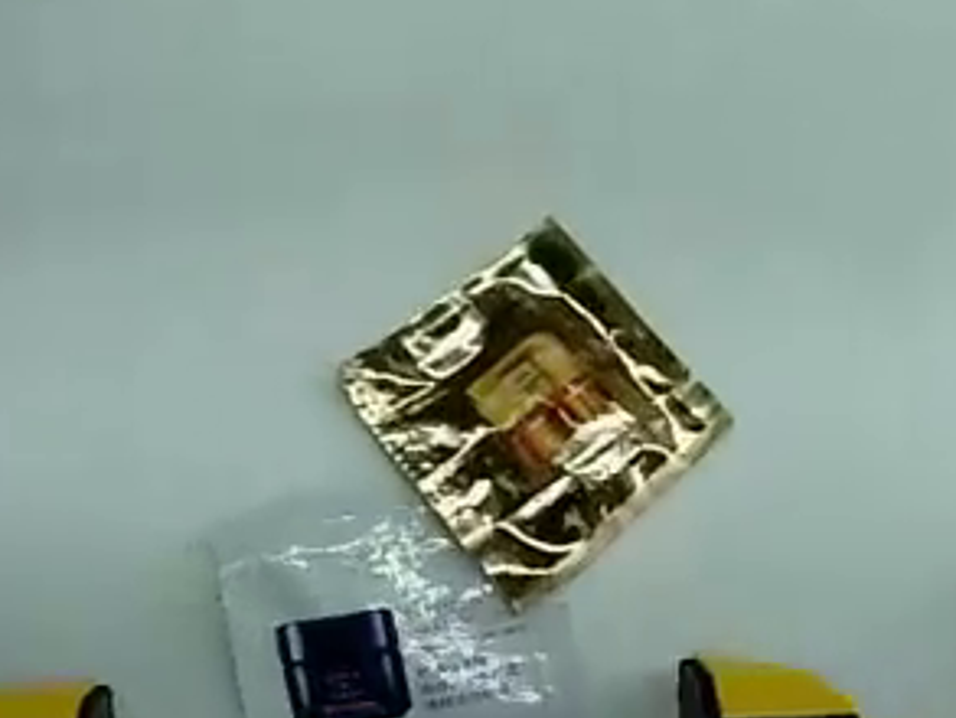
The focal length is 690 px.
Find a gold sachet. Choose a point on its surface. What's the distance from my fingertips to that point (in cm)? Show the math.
Where the fingertips would meet: pixel (381, 620), depth ≈ 12.4 cm
Gold sachet: pixel (530, 403), depth ≈ 14.5 cm
Ahead = object depth - fingertip depth = 14.5 - 12.4 = 2.1 cm
Right of the fingertips ≈ 3.1 cm
Down from the fingertips ≈ -4.0 cm
Total distance = √(ahead² + right² + down²) = √(2.1² + 3.1² + (-4.0)²) = 5.5 cm
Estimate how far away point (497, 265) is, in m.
0.159
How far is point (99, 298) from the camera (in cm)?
16.0
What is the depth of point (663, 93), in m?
0.183
